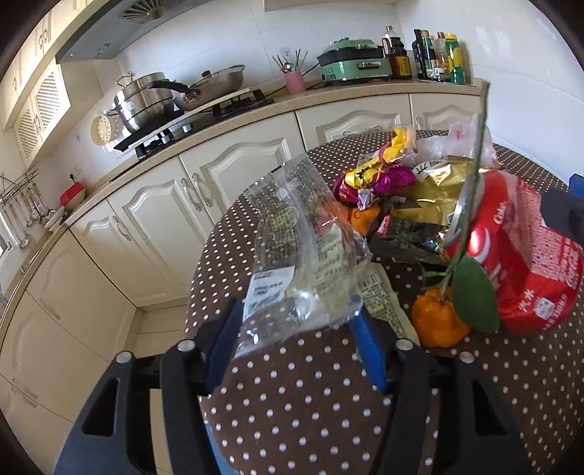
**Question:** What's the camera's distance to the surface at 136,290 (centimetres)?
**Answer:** 105.6 centimeters

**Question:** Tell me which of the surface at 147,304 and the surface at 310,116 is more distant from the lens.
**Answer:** the surface at 147,304

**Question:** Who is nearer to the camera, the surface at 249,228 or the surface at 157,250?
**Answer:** the surface at 249,228

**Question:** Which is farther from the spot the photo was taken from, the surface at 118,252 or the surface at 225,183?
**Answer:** the surface at 118,252

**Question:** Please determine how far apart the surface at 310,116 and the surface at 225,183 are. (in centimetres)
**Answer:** 36.4 centimeters

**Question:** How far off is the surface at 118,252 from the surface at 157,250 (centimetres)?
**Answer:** 26.0 centimeters

